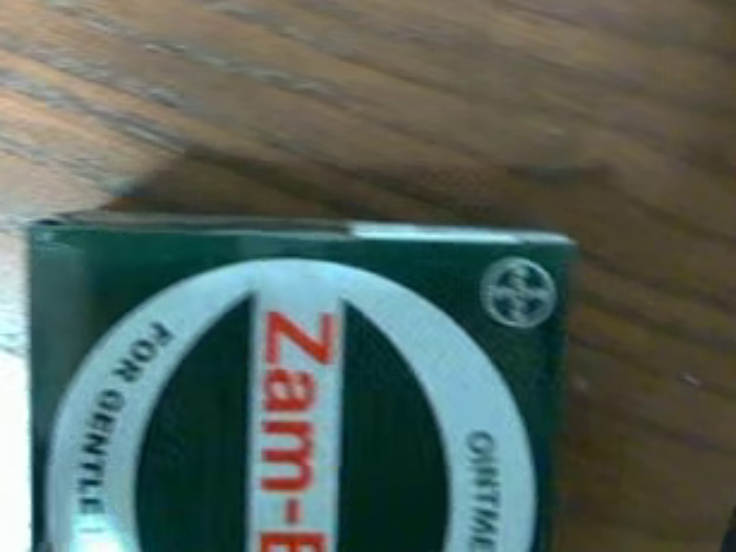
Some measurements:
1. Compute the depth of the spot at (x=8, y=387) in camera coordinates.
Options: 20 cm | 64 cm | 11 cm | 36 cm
11 cm
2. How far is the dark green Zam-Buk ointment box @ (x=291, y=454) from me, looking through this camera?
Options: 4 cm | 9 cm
9 cm
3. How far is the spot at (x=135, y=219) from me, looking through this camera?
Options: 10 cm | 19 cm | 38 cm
10 cm
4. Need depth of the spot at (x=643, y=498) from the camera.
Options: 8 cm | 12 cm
12 cm
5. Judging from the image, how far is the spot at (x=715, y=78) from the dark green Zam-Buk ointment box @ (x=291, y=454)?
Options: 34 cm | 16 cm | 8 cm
8 cm
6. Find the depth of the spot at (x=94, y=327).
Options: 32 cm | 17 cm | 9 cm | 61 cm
9 cm
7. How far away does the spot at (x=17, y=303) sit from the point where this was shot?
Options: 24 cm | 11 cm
11 cm
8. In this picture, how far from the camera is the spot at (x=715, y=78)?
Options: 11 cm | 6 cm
11 cm
